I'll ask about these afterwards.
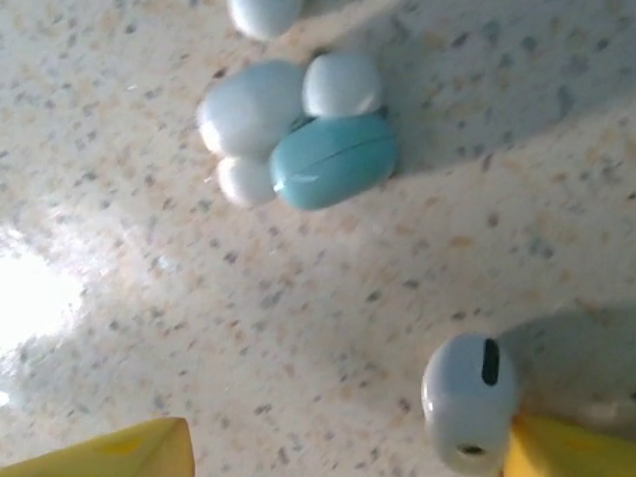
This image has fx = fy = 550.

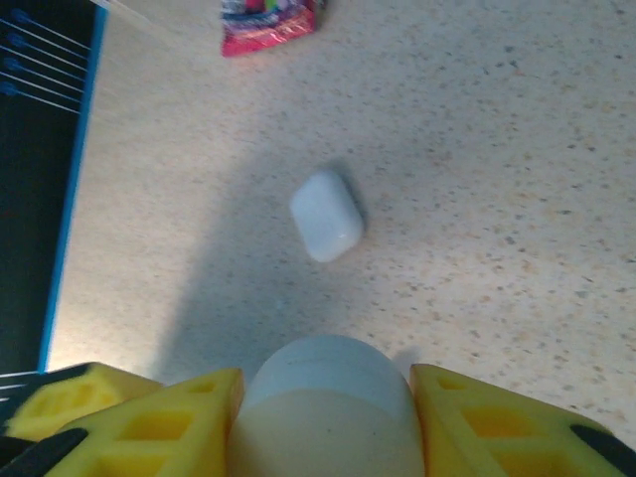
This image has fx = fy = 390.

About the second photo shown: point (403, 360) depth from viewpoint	22.7 centimetres
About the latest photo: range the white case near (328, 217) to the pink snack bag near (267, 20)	18.2 centimetres
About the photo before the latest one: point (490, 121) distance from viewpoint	8.5 centimetres
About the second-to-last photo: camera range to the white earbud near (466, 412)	8.4 centimetres
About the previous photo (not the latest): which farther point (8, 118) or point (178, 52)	Point (8, 118)
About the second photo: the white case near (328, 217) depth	24.9 centimetres
